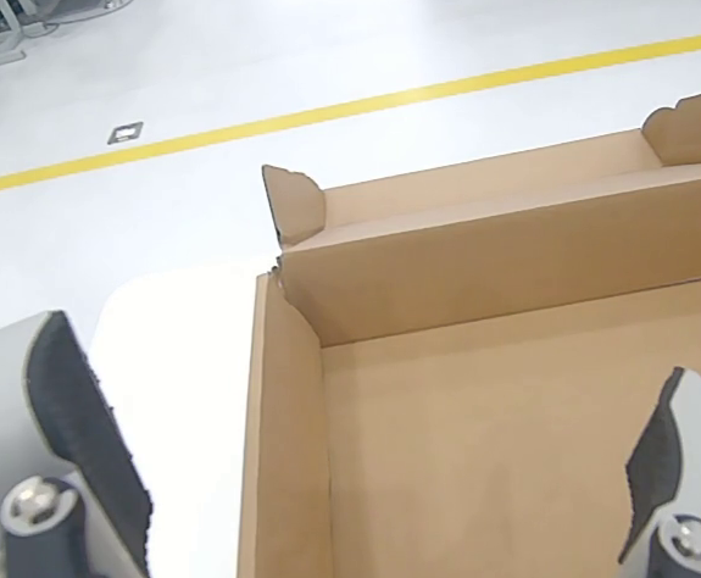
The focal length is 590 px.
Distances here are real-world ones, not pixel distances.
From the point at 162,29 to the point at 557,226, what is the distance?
3111 mm

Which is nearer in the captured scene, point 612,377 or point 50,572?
point 50,572

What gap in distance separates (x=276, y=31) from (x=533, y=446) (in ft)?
8.889

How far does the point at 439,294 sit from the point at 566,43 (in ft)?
6.867

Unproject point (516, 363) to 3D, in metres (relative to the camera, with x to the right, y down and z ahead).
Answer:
(0.094, 0.042, 0.327)

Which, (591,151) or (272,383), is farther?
(591,151)

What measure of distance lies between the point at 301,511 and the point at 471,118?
1795mm

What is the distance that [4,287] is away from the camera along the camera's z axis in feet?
5.752

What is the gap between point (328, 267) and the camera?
34.2 cm

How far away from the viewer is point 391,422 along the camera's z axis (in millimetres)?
314

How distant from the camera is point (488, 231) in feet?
1.077

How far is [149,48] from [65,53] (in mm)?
542

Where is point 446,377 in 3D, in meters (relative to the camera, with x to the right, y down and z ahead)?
(0.055, 0.050, 0.329)

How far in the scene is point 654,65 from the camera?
1.901 m

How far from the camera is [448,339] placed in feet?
1.149

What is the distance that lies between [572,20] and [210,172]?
1.457 metres

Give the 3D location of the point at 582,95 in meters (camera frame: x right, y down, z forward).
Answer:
(0.728, -0.606, 1.856)

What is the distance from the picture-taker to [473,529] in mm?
263

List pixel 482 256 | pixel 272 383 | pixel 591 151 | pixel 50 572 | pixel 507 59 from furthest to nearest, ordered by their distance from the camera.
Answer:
pixel 507 59 → pixel 591 151 → pixel 482 256 → pixel 272 383 → pixel 50 572

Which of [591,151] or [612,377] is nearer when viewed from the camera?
[612,377]

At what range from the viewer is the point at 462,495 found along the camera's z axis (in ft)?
0.906

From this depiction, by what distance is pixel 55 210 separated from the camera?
6.560ft

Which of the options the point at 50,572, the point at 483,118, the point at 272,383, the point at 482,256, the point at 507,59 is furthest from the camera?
the point at 507,59
